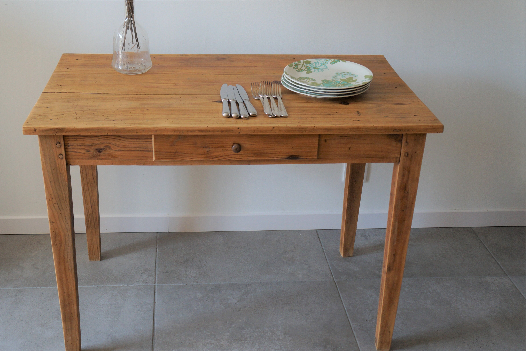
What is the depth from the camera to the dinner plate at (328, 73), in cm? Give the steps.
Edges: (283, 72), (372, 72)
True span across the view ≈ 23.9 cm
Span in the image = 372 - 283 = 89 px
Focal length ≈ 640 px
Depth = focal length × true span / span in the image = 640 × 23.9 / 89 = 171.9 cm
